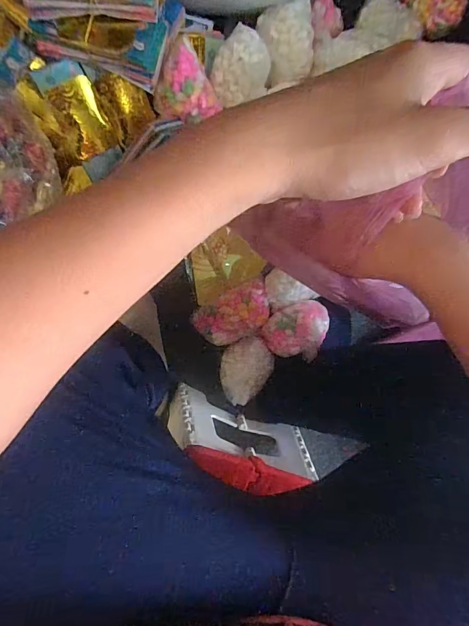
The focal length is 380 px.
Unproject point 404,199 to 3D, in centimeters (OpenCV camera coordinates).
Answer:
(10.0, -6.7, 22.5)

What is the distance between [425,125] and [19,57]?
0.569 m

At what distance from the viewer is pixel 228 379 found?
635 millimetres

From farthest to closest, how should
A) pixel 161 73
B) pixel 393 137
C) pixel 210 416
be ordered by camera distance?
1. pixel 210 416
2. pixel 161 73
3. pixel 393 137

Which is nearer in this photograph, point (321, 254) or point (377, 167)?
point (377, 167)

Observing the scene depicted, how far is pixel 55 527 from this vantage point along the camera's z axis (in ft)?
0.710

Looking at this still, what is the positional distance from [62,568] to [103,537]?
0.093 feet

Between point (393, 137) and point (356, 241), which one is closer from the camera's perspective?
point (393, 137)

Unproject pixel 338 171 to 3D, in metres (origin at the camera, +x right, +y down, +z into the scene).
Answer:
(0.042, -0.057, 0.154)

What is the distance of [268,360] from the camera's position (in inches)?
24.75

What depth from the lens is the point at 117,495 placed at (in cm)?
25.3

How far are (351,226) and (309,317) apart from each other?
349mm

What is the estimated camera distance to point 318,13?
0.572 m

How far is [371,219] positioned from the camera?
23.7 centimetres

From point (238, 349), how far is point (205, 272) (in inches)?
5.75

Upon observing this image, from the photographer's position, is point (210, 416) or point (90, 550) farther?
point (210, 416)

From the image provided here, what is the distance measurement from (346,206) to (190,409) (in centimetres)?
43.2

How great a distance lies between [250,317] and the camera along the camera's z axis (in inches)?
23.93

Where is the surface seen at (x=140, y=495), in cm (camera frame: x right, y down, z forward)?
(-6.5, 12.7, 26.5)

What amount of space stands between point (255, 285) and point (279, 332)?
9.1 cm

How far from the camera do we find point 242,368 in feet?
2.041

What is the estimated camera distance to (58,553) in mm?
215

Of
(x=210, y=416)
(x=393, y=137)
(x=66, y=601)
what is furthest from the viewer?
(x=210, y=416)
